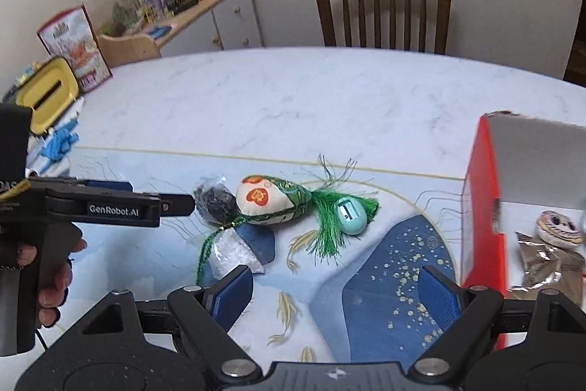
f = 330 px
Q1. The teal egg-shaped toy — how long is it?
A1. Somewhere around 1.6 in.

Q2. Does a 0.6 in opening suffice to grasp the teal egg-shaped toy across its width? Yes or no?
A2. no

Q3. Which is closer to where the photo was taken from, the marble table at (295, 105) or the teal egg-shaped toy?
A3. The teal egg-shaped toy, by the look of it.

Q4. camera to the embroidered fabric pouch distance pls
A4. The depth is 12.2 in.

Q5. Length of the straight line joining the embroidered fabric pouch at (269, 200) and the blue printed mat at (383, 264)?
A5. About 4.9 in, straight-line.

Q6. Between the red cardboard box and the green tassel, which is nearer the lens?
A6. The red cardboard box, it seems.

